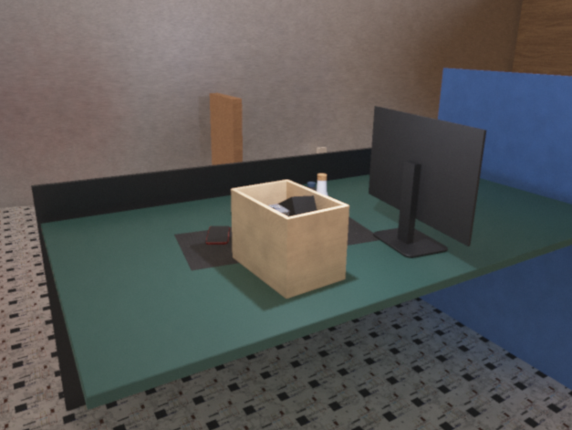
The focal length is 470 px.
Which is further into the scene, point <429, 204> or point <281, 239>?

point <429, 204>

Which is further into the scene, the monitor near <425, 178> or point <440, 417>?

point <440, 417>

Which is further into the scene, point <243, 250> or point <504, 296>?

point <504, 296>

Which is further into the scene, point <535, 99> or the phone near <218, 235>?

point <535, 99>

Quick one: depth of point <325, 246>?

4.1 ft

